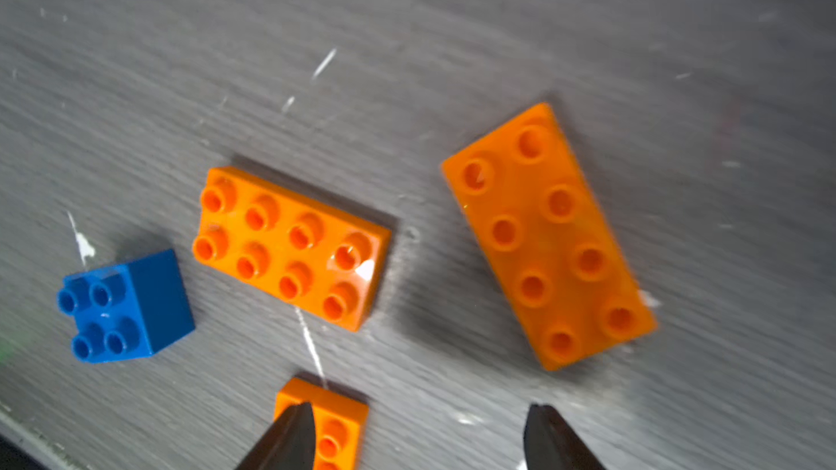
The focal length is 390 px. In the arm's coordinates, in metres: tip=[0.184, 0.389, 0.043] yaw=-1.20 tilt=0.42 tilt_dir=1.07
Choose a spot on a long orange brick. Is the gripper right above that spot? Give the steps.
Long orange brick: pixel (328, 453)
Spot straight below the gripper: (459, 359)
Offset right in the picture ~ -0.041 m
Offset up in the picture ~ -0.031 m
Picture right, in the arm's axes = (cos(yaw), sin(yaw)) = (cos(-1.20), sin(-1.20)) = (0.362, -0.932)
Picture up, in the arm's axes = (-sin(yaw), cos(yaw)) = (0.932, 0.362)
Move = offset right * picture right + offset up * picture up = -0.041 * (0.362, -0.932) + (-0.031) * (0.932, 0.362) = (-0.044, 0.027) m
New position = tip + move = (0.184, 0.389) + (-0.044, 0.027) = (0.140, 0.416) m
Distance to move = sqrt((-0.044)**2 + 0.027**2) = 0.052 m
Lined up (within 0.02 m)? 0.052 >= 0.02, so no
